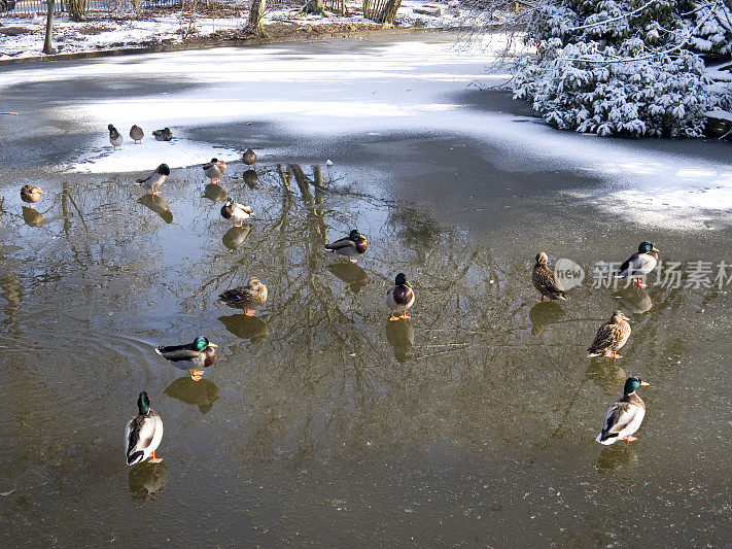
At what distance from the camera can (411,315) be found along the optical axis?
769 cm

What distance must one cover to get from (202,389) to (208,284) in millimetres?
2305

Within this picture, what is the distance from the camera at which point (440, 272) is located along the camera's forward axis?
878 centimetres

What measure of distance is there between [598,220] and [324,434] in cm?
660

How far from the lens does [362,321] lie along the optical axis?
25.0ft

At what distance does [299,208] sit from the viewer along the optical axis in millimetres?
11210

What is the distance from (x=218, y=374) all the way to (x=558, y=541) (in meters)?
3.38

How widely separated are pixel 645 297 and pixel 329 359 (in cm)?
394

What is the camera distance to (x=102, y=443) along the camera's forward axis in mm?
5659

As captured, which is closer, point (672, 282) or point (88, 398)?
point (88, 398)

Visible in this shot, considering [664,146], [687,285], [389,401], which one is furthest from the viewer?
[664,146]

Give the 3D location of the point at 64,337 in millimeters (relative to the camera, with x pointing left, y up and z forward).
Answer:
(3083, -642, 7216)

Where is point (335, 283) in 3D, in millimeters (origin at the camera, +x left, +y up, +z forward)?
(375, -113, 8550)

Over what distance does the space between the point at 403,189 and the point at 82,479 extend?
8.08 metres

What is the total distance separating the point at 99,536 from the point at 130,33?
104 ft

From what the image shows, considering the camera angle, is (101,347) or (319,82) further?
(319,82)

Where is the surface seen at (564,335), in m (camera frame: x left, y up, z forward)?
(-2.08, -0.64, 7.35)

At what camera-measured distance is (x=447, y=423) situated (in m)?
5.90

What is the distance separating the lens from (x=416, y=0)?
50.1 meters

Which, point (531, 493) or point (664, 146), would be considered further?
point (664, 146)

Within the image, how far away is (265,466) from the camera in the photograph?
5.38 m

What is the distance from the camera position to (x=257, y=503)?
5017 mm

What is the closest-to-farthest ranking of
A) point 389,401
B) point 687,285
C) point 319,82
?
1. point 389,401
2. point 687,285
3. point 319,82
